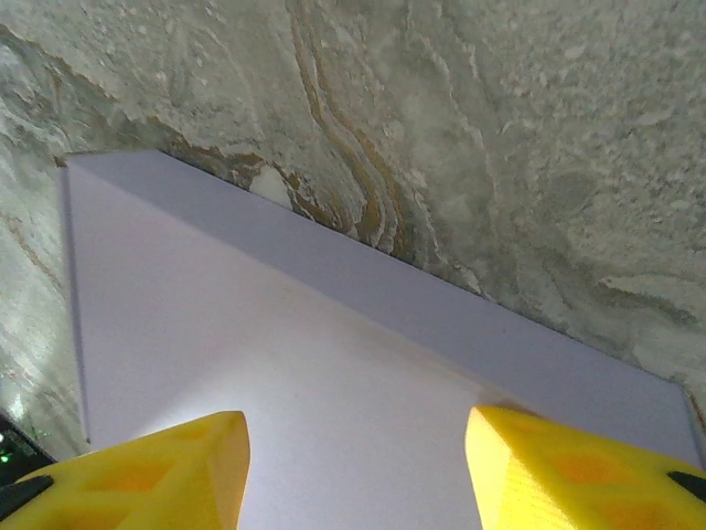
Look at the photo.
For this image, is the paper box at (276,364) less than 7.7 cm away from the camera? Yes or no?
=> No
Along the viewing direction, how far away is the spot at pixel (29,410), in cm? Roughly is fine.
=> It's about 36 cm away.
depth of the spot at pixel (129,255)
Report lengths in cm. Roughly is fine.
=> 14 cm or so.
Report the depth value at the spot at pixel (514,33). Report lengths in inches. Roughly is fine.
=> Roughly 4 in.
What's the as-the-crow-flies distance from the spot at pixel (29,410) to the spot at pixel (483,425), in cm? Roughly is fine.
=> Roughly 42 cm.
